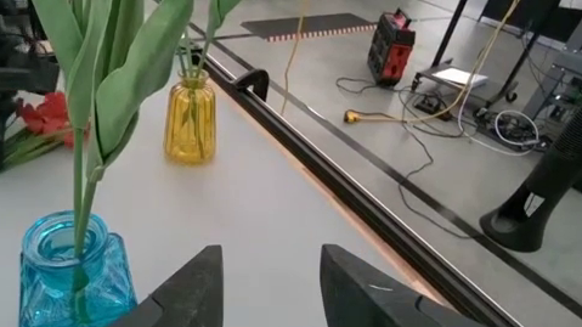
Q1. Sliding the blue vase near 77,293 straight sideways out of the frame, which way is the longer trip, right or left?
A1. right

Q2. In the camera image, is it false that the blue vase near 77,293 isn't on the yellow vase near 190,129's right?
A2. no

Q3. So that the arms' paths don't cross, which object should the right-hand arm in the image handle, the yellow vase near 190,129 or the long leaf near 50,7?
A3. the yellow vase

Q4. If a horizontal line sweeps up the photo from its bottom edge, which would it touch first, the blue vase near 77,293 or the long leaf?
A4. the blue vase

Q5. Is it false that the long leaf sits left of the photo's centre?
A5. no

